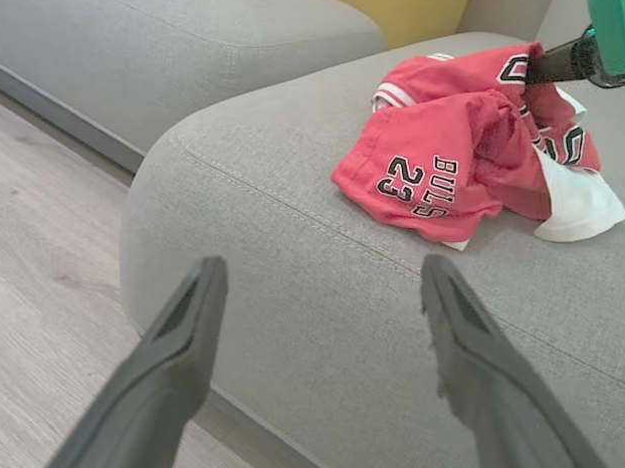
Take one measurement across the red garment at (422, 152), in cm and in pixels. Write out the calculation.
Physical size ≈ 21.0 cm
Opposite edges: (331, 177), (576, 113)
Size in the image = √((576 - 331)² + (177 - 113)²) = 253 px
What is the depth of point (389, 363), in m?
0.366
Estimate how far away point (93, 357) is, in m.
0.610
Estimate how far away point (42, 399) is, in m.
0.551
